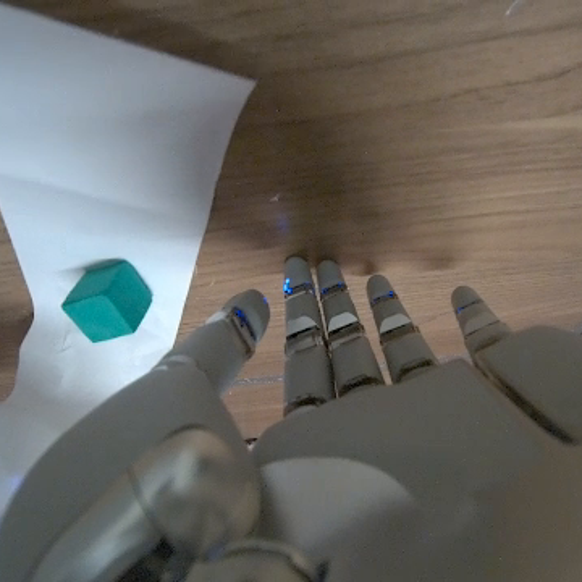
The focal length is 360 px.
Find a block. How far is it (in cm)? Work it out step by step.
Position in the image: (107, 303)
Edges: (82, 274), (137, 329)
Span in pixels = √((137 - 82)² + (329 - 274)²) = 78 px
Real span ≈ 3.5 cm
Depth = focal length · real span / span in pixels = 360 · 3.5 / 78 = 16.2 cm
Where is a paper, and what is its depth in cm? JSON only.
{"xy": [99, 154], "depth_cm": 12.7}
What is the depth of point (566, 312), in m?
0.285
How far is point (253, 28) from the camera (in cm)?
10.2
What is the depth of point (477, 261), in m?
0.211
